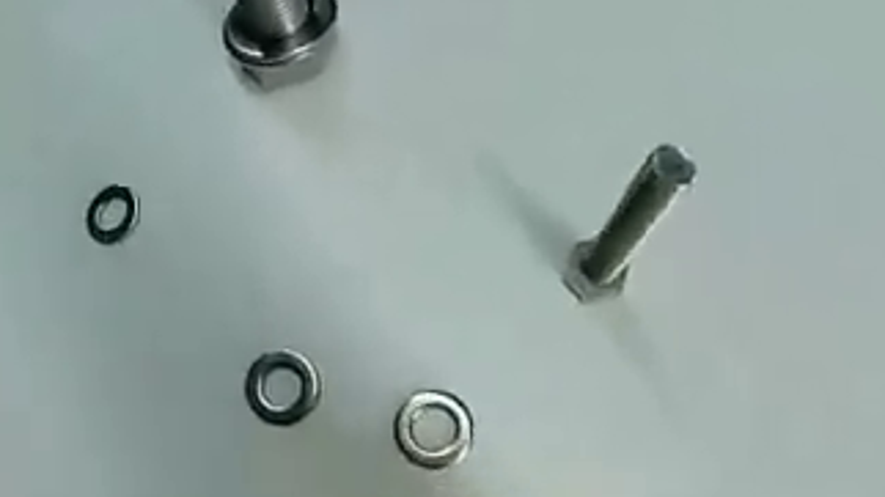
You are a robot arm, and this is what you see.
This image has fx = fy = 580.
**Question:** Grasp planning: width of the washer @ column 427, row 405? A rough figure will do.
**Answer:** 2 centimeters

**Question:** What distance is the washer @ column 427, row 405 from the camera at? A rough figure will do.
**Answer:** 14 centimeters

